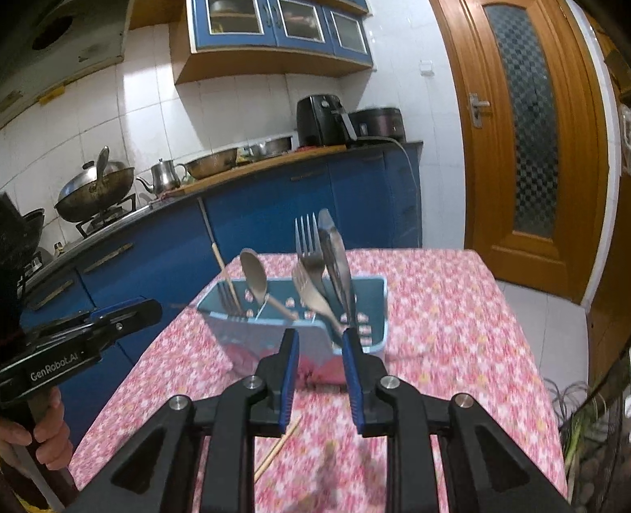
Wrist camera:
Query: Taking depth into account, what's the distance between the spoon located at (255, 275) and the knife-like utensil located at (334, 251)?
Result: about 3.4 in
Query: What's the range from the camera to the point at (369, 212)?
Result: about 42.6 in
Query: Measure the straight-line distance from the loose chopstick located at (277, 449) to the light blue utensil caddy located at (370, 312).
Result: about 6.6 in
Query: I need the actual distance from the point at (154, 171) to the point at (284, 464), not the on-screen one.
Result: about 41.4 in
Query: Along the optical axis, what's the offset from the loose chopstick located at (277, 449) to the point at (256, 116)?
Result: about 37.6 in
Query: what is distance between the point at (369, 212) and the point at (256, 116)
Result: about 30.2 in
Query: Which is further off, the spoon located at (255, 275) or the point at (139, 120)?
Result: the point at (139, 120)
